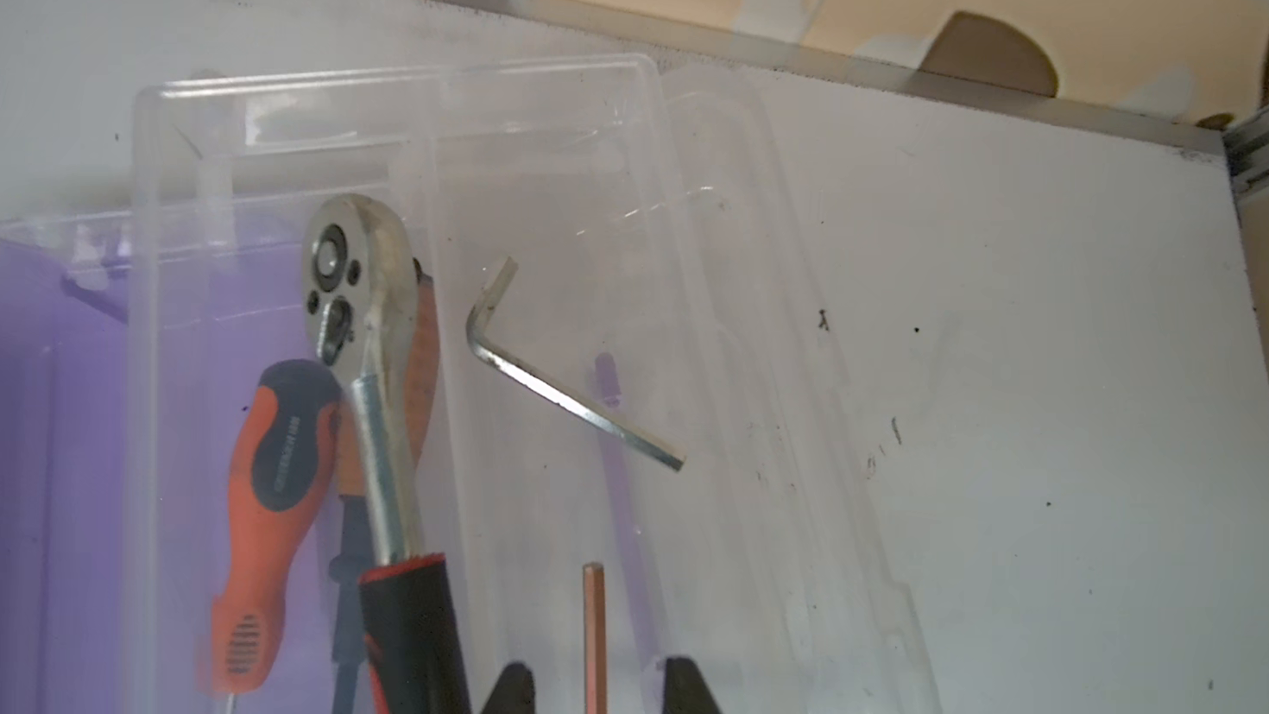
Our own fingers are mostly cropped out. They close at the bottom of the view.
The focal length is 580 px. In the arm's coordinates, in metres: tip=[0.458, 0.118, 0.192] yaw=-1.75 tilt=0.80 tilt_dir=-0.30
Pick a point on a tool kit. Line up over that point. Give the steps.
Tool kit: at (246, 557)
Going straight down, the gripper lands at: (544, 618)
Offset right in the image ≈ -0.086 m
Offset up in the image ≈ 0.022 m
Image right, in the arm's axes = (cos(yaw), sin(yaw)) = (cos(-1.75), sin(-1.75)) = (-0.178, -0.984)
Image up, in the arm's axes = (-sin(yaw), cos(yaw)) = (0.984, -0.178)
Move = offset right * image right + offset up * image up = -0.086 * (-0.178, -0.984) + 0.022 * (0.984, -0.178) = (0.037, 0.081) m
New position = tip + move = (0.458, 0.118) + (0.037, 0.081) = (0.495, 0.199) m
Length of the move = sqrt(0.037^2 + 0.081^2) = 0.089 m
Lined up before moving (within 0.02 m)? 0.089 >= 0.02, so no
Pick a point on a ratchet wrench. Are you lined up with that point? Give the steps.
Ratchet wrench: at (362, 265)
Going straight down, the gripper lands at: (544, 618)
Offset right in the image ≈ -0.048 m
Offset up in the image ≈ 0.078 m
Image right, in the arm's axes = (cos(yaw), sin(yaw)) = (cos(-1.75), sin(-1.75)) = (-0.178, -0.984)
Image up, in the arm's axes = (-sin(yaw), cos(yaw)) = (0.984, -0.178)
Move = offset right * image right + offset up * image up = -0.048 * (-0.178, -0.984) + 0.078 * (0.984, -0.178) = (0.085, 0.033) m
New position = tip + move = (0.458, 0.118) + (0.085, 0.033) = (0.543, 0.151) m
Length of the move = sqrt(0.085^2 + 0.033^2) = 0.091 m
Lined up (within 0.02 m)? 0.091 >= 0.02, so no
